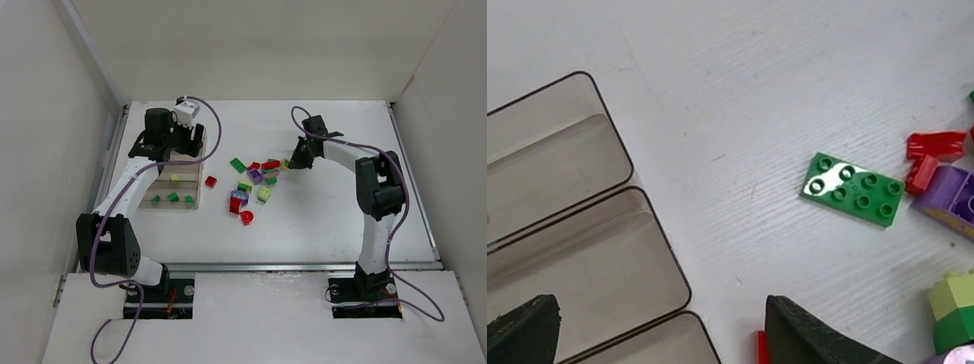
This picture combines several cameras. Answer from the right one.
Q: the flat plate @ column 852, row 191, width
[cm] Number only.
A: 3.3
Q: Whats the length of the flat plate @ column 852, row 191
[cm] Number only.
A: 6.4
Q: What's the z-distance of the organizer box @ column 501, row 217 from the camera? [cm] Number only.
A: 34.2
